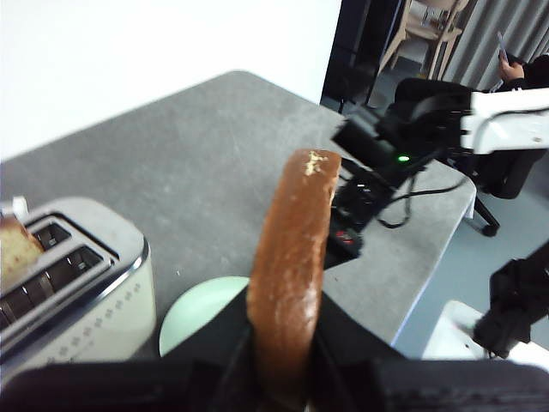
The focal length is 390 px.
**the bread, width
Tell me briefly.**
Around 1.7 cm across.

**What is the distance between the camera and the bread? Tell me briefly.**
8.4 cm or so.

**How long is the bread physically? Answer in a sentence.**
I make the bread about 6.3 cm.

